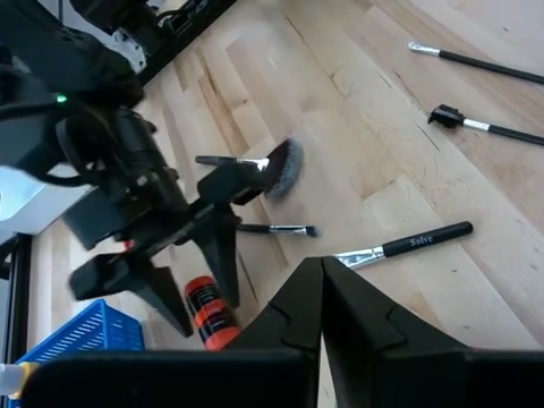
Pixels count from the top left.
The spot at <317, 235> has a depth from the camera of 33.7 cm.
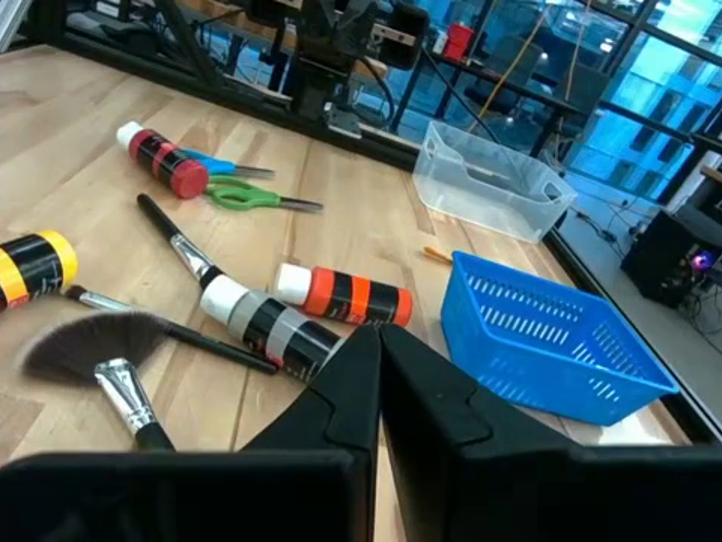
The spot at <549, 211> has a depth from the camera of 63.5 cm.
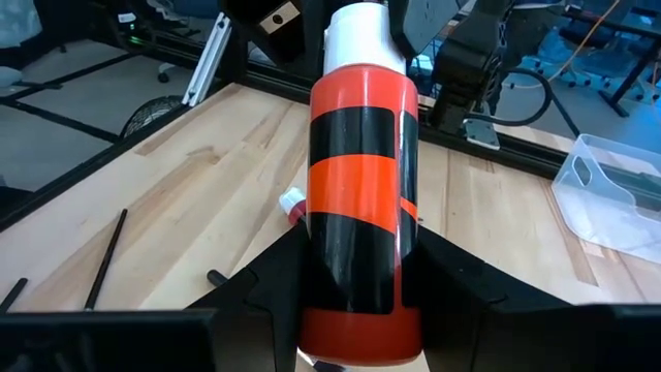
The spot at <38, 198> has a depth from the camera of 30.7 cm.
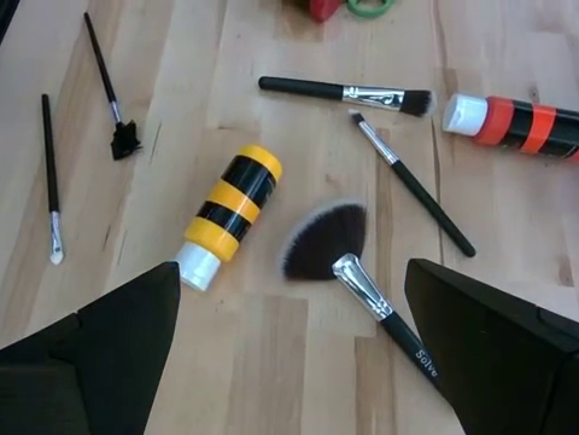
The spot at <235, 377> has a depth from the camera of 23.9 cm.
